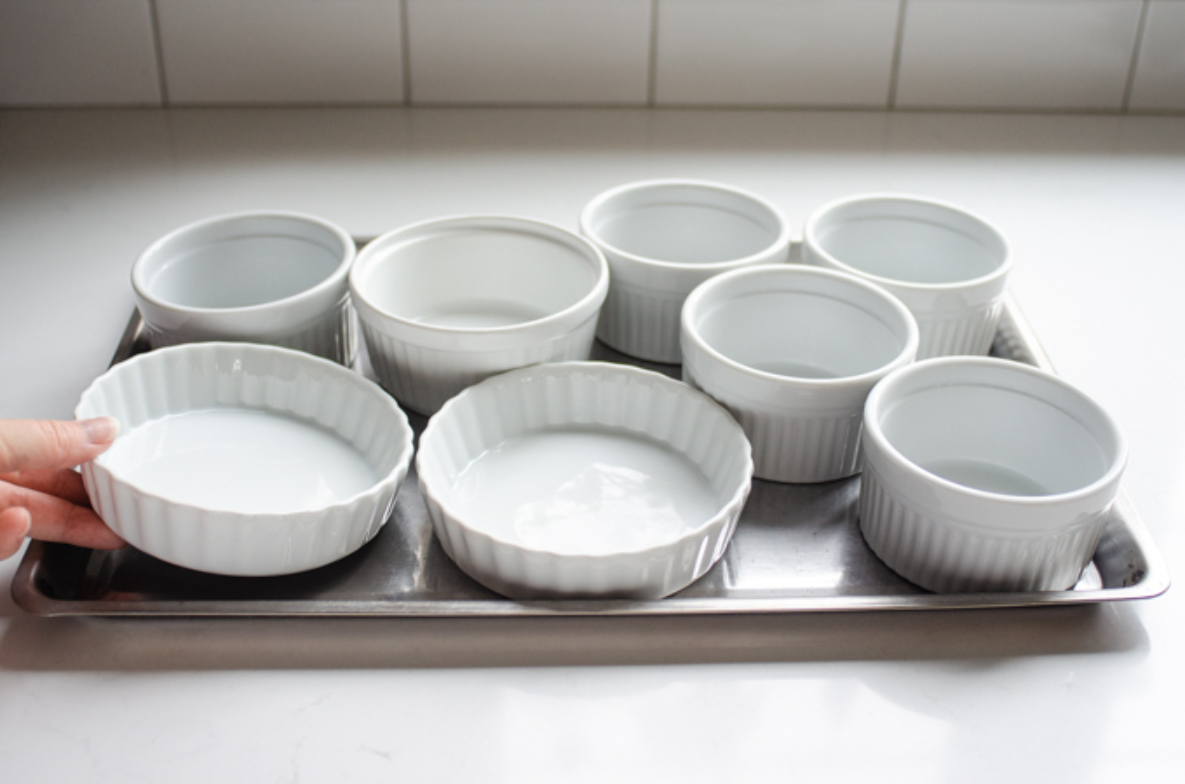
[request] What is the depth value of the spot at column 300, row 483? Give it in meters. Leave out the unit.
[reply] 0.580
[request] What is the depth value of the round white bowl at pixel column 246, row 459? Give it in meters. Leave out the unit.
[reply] 0.588
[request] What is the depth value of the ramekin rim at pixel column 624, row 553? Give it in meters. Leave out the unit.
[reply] 0.518
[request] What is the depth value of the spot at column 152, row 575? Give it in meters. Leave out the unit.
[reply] 0.553
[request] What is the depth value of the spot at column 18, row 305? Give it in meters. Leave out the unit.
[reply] 0.707
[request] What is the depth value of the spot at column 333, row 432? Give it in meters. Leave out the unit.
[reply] 0.608
